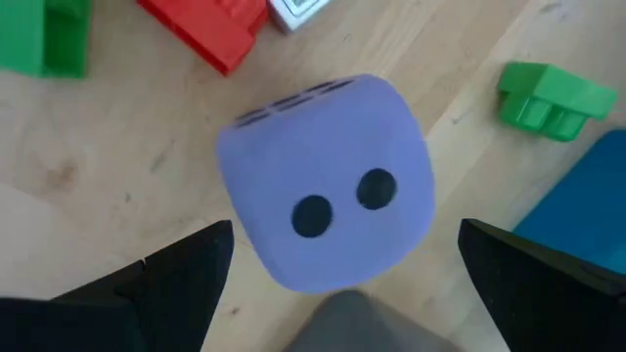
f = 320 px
<question>aim check on the purple die located at (325, 162), tolerance 10 mm
(yes/no)</question>
<answer>No</answer>
<question>The purple die located at (325, 162) — how far ahead of the fingertips along the approach axis?</question>
<answer>Approximately 15 mm</answer>
